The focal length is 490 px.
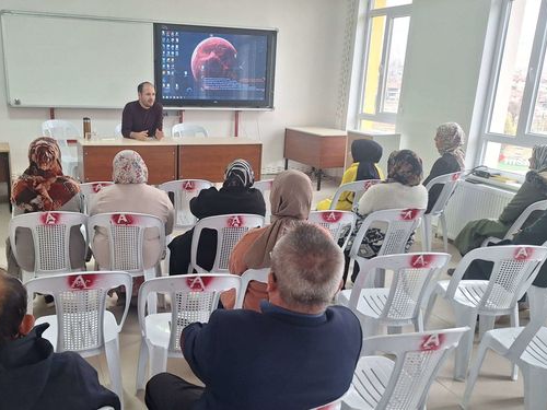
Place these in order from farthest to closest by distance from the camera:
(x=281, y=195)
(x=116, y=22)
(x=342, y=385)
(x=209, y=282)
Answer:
1. (x=116, y=22)
2. (x=281, y=195)
3. (x=209, y=282)
4. (x=342, y=385)

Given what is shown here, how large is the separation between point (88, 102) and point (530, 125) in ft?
15.9

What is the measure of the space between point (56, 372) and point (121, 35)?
5.54 metres

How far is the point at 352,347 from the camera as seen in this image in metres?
1.29

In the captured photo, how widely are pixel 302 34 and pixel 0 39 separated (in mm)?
3877

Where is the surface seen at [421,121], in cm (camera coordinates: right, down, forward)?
(164, -92, 548)

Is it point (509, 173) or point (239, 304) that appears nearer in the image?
point (239, 304)

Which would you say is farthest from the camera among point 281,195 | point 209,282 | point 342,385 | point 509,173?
point 509,173

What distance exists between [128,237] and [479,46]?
12.8 feet

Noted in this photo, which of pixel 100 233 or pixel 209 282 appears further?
pixel 100 233

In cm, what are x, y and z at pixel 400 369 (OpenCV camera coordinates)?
(39, 50, 152)

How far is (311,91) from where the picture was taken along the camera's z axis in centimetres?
729

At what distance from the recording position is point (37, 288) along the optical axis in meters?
1.70

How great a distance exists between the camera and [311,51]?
23.4 feet

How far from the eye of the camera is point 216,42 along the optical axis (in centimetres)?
636

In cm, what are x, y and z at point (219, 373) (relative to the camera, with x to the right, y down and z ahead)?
(-13, 42, 121)

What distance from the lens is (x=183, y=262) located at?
9.68ft

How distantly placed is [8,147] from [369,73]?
4785 millimetres

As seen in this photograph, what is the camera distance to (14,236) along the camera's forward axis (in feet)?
8.47

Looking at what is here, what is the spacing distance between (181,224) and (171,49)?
11.0 feet

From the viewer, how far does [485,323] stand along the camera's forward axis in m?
2.83

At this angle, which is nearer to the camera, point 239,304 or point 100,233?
point 239,304

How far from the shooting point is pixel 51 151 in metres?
2.76
